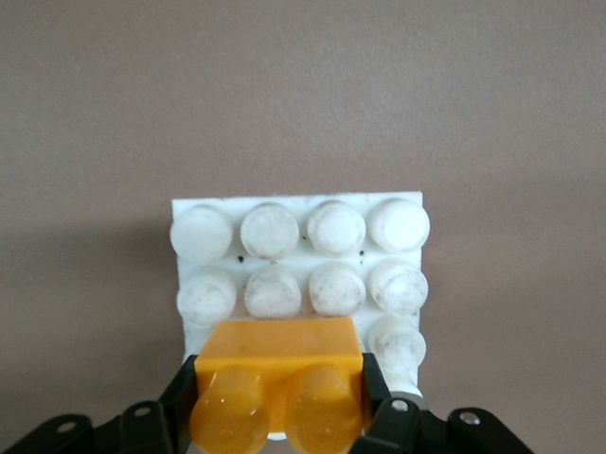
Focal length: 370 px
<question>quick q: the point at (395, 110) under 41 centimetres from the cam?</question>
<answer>yes</answer>
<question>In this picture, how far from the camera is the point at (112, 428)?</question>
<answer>roughly 10.9 centimetres</answer>
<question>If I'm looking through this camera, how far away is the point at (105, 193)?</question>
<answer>roughly 17.9 centimetres</answer>
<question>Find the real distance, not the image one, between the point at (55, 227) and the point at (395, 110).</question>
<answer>roughly 17.9 centimetres</answer>
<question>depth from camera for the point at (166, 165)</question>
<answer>roughly 17.9 centimetres</answer>
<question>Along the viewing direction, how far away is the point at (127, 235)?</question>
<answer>roughly 18.3 centimetres</answer>
